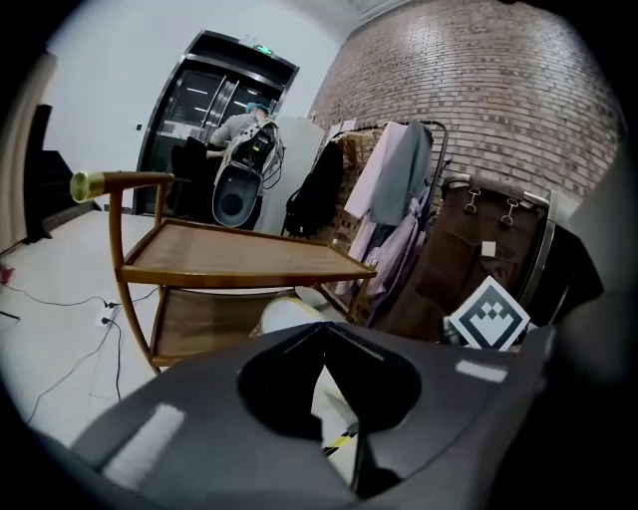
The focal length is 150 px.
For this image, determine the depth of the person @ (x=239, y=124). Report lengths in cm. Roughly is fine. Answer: 88 centimeters
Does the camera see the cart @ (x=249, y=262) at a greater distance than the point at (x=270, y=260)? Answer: nope
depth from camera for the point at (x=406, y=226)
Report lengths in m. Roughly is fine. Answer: 0.58 meters
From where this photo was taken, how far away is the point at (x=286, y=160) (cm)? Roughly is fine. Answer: 163 centimeters
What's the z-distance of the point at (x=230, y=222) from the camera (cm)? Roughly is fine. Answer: 102 centimeters
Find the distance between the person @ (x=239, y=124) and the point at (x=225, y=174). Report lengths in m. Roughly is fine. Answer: 0.46 meters
